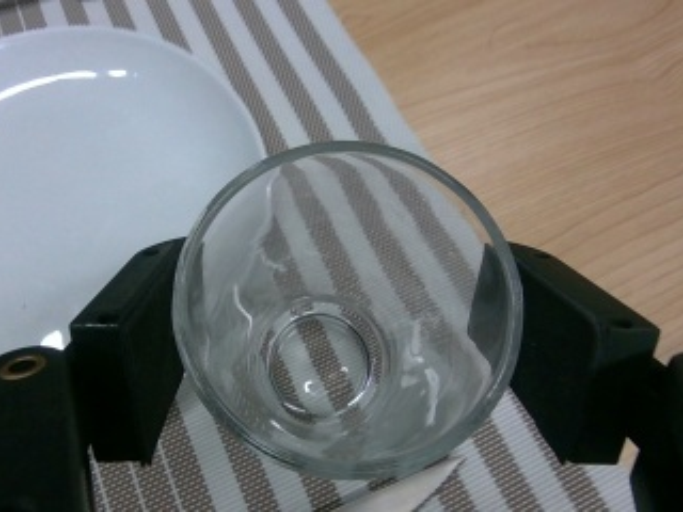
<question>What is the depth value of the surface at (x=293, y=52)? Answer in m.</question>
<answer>0.251</answer>
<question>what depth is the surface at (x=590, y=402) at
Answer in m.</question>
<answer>0.077</answer>
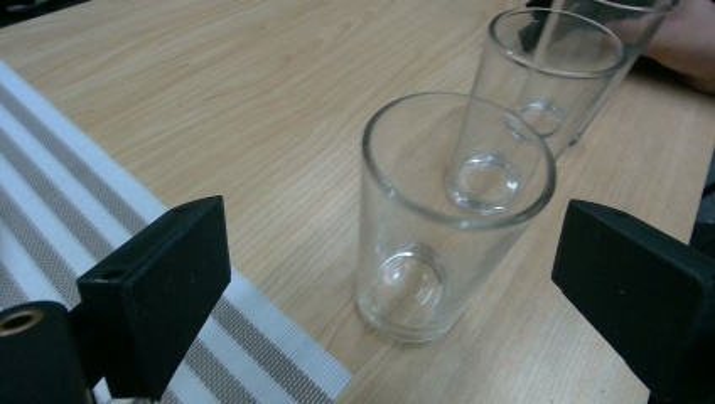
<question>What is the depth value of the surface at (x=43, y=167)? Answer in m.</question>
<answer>0.253</answer>
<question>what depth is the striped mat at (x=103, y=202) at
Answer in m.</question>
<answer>0.236</answer>
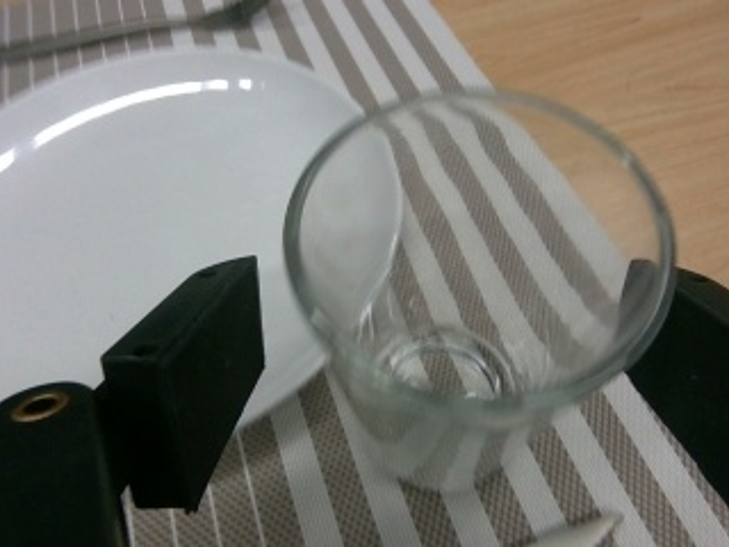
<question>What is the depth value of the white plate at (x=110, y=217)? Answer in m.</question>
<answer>0.222</answer>
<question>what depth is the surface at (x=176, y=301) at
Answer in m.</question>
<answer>0.083</answer>
